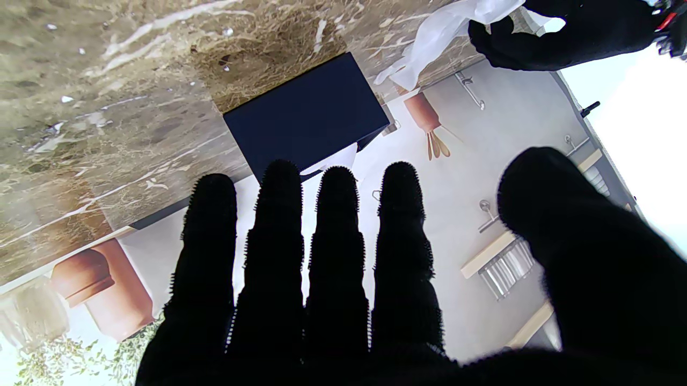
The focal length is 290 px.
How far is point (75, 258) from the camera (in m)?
0.468
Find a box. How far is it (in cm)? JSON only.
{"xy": [305, 114], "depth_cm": 25.2}
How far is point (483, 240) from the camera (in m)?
0.725
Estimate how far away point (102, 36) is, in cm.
12.0
